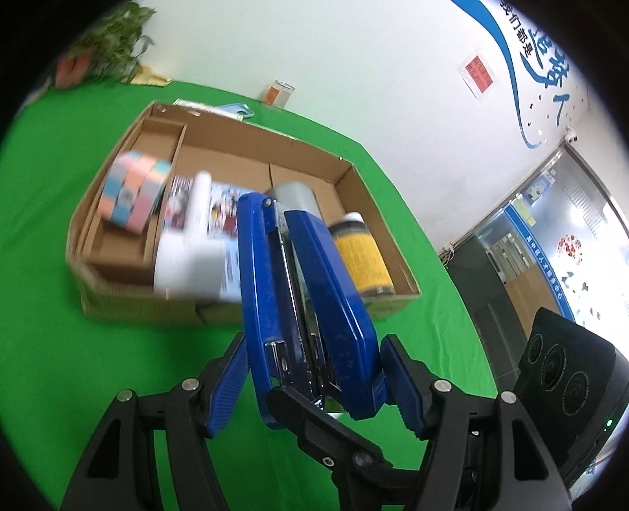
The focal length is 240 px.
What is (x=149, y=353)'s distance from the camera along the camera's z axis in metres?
0.19

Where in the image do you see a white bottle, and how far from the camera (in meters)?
(188, 256), 0.174 meters

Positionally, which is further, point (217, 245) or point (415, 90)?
point (415, 90)

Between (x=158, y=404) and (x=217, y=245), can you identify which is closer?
(x=158, y=404)

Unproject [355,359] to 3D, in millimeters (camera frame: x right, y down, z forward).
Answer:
(18, 41, 105)

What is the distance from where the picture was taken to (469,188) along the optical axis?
157.7cm

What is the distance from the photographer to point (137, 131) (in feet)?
0.79

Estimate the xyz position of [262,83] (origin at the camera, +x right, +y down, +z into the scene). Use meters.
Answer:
(-0.209, -0.725, 0.704)

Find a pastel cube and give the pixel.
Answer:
[133,193]

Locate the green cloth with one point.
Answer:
[59, 353]

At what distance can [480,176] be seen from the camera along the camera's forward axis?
147.9cm

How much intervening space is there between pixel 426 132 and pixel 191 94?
3.838ft

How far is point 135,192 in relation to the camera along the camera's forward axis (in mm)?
175

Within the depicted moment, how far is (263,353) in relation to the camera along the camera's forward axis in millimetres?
114

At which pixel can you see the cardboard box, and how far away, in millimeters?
(130,310), 170 millimeters

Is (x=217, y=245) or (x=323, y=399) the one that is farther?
(x=217, y=245)

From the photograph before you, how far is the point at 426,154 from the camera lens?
121.6 cm

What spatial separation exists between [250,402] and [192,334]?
0.10 metres

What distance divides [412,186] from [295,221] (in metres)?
1.56

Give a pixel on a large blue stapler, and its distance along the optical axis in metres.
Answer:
[302,298], 0.131 metres

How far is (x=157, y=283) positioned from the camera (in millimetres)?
163

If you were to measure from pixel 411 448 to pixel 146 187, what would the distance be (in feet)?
1.62
